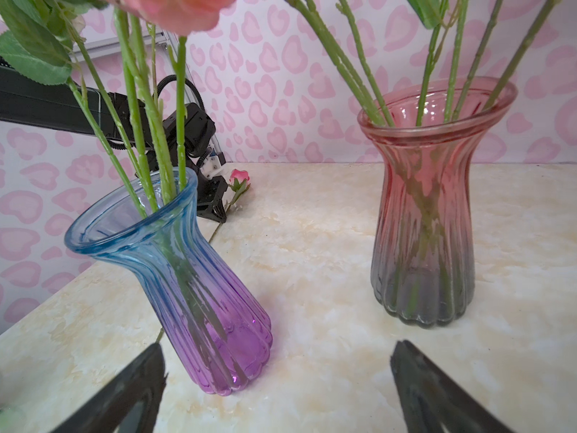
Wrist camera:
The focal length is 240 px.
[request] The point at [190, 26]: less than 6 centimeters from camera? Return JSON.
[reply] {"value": false}
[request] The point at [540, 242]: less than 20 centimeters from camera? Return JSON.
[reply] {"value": false}
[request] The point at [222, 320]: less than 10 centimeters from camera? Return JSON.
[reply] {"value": false}
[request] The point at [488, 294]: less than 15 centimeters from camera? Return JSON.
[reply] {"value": false}
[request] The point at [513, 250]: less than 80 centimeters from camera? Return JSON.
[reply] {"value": true}
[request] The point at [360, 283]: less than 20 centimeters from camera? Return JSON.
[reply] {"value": false}
